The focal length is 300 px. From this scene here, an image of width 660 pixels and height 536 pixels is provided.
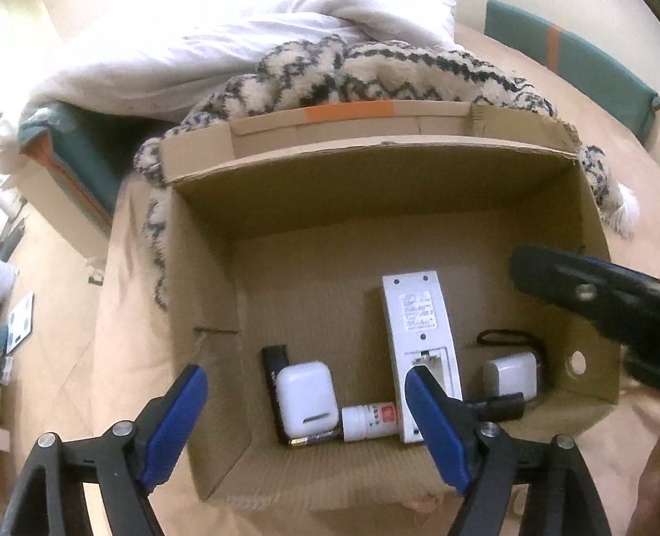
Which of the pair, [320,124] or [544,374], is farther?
[320,124]

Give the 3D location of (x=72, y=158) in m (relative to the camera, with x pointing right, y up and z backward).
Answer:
(-0.388, 0.177, -0.300)

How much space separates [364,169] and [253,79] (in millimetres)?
259

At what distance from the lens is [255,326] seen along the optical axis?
236 millimetres

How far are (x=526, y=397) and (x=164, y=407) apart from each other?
264mm

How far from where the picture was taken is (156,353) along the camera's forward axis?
0.244m

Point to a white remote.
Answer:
(420, 340)

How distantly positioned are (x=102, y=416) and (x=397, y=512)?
29.3 centimetres

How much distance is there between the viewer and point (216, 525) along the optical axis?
161 mm

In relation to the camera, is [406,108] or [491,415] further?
[406,108]

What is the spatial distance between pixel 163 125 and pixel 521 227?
0.557 meters

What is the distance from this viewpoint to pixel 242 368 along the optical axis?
226 millimetres

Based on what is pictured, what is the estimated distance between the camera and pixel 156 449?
5.9 centimetres

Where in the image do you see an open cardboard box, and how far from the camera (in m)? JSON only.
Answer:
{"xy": [358, 201], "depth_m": 0.220}

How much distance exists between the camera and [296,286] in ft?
0.807

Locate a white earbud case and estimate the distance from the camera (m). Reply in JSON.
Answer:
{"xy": [307, 398], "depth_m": 0.208}

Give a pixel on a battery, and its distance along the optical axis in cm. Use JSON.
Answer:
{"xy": [314, 441], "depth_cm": 20.3}

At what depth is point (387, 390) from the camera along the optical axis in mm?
223

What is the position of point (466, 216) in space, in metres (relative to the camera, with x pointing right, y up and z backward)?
(0.136, 0.052, -0.267)

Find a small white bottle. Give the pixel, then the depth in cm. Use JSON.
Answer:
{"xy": [370, 422], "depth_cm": 20.0}

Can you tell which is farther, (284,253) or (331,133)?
(331,133)

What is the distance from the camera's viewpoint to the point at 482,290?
0.249 metres

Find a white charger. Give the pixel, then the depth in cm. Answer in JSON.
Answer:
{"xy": [511, 376], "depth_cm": 20.2}
